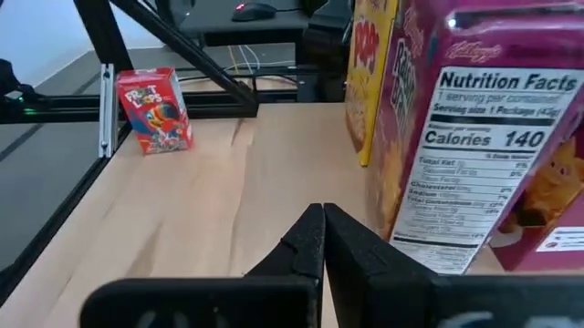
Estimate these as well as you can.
(1) Along the viewing direction, how far away is the spot at (171, 206)?
Solution: About 386 millimetres.
(2) The spot at (320, 148) and the spot at (89, 277): how much farther off is the second one?
Solution: About 74 millimetres.
(3) Is the camera more than 700 millimetres away from the spot at (111, 186)? (Y/N)
Solution: N.
(4) What's the depth of the spot at (223, 174) in this frame?
Solution: About 431 millimetres.
(5) Can you tell me which is farther away, the spot at (430, 233) or the spot at (343, 312)?
Solution: The spot at (430, 233).
(6) How far does the spot at (89, 277) sit from the spot at (430, 233)?
Solution: About 344 millimetres.
